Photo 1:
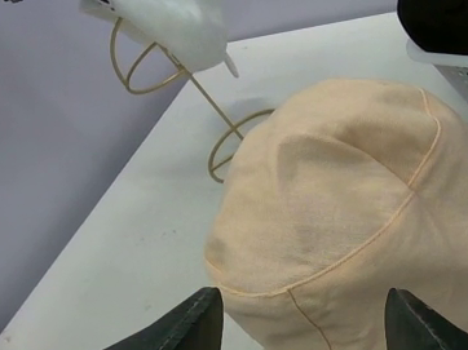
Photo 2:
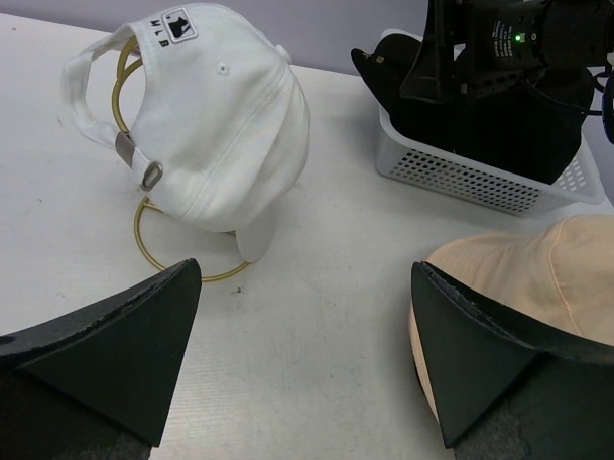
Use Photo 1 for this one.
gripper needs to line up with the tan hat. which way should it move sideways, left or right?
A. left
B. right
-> B
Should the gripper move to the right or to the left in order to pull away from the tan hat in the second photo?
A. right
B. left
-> B
